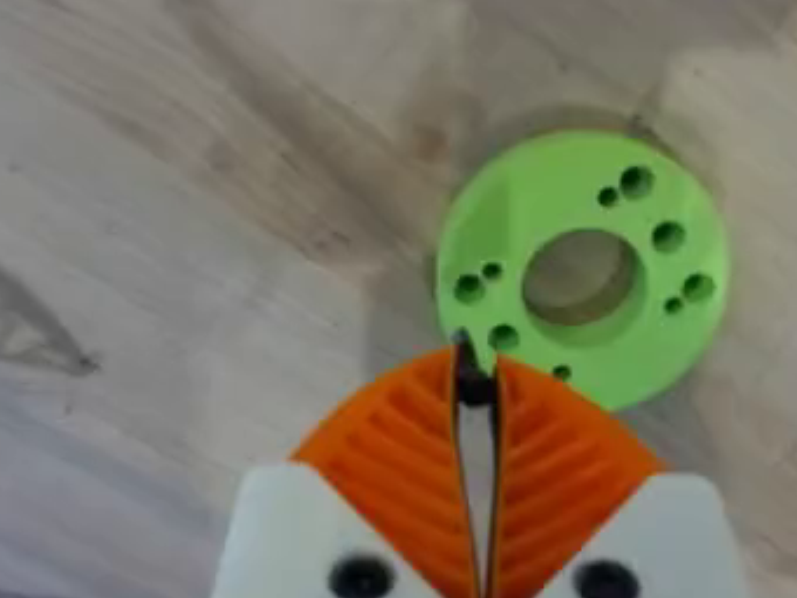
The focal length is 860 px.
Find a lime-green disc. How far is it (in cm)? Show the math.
Location: (577, 181)
Opposite edges: (448, 220), (723, 305)
Size in pixels = √((723 - 448)² + (305 - 220)²) = 288 px
Real size ≈ 8.8 cm
Depth = focal length × real size / size in pixels = 860 × 8.8 / 288 = 26.3 cm
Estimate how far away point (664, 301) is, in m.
0.27
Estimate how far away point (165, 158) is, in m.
0.26
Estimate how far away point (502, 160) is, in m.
0.25
